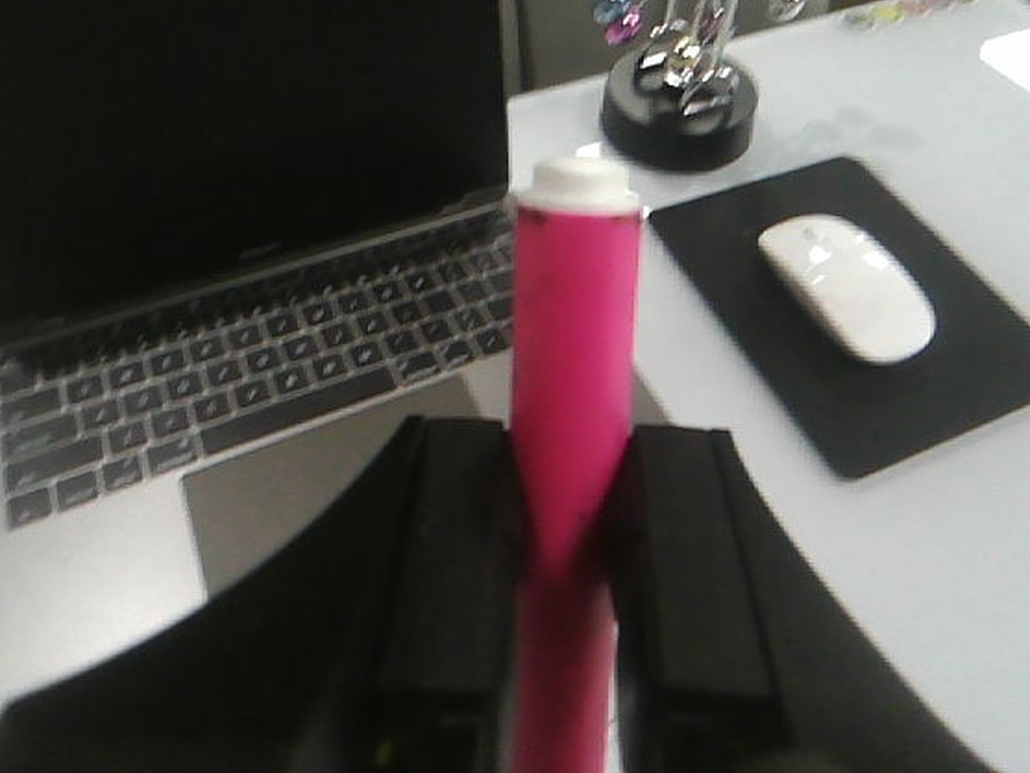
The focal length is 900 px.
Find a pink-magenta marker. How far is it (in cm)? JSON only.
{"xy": [577, 228], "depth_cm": 9.7}
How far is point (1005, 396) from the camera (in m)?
0.483
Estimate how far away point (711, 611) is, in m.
0.081
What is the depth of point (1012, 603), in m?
0.403
